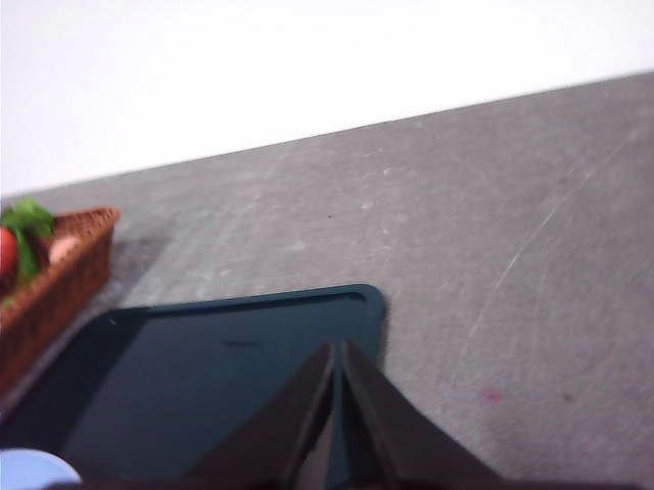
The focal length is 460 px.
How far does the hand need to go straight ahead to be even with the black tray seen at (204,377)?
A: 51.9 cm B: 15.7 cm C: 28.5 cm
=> B
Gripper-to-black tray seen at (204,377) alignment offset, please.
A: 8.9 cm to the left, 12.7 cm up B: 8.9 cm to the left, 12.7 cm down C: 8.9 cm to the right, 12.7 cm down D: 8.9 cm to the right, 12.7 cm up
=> B
